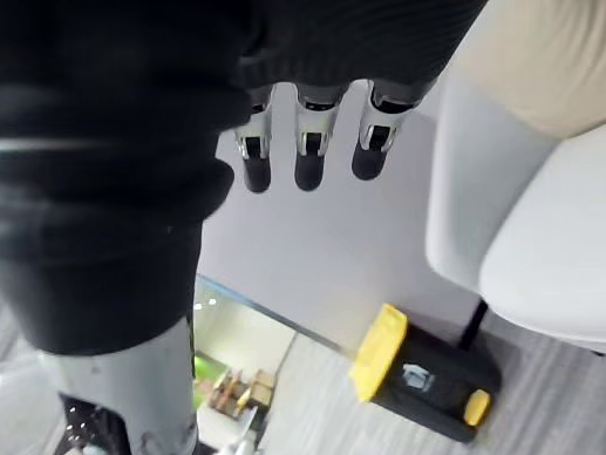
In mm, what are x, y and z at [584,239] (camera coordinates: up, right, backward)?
(-21, 460, -627)

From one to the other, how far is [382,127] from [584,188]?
73.9 centimetres

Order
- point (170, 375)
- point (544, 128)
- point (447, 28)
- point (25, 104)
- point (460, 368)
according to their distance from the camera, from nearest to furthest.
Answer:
point (25, 104) → point (170, 375) → point (447, 28) → point (544, 128) → point (460, 368)

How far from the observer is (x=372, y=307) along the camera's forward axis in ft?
5.414

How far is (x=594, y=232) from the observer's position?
61.1cm

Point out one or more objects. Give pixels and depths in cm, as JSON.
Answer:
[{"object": "pale armchair", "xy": [545, 230], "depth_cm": 74.2}, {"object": "tan cushion", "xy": [574, 49], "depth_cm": 68.0}, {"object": "yellow-lidded dark trash can", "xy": [421, 374], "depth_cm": 131.1}]

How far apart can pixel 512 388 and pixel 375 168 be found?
1287 mm

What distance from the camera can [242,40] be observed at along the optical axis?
6.1cm

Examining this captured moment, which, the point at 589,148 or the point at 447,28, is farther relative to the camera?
the point at 589,148

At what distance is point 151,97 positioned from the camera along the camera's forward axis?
0.049 meters

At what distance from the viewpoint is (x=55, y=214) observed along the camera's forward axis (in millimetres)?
46

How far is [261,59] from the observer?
0.077 meters

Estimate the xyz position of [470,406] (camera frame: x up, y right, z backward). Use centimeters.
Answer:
(-64.3, 59.8, -130.0)

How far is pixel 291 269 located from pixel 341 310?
30.0cm

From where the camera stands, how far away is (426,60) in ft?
0.445

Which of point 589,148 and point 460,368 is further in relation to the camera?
point 460,368

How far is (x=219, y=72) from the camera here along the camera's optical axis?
5.8 cm

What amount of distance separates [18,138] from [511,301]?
84.6 centimetres
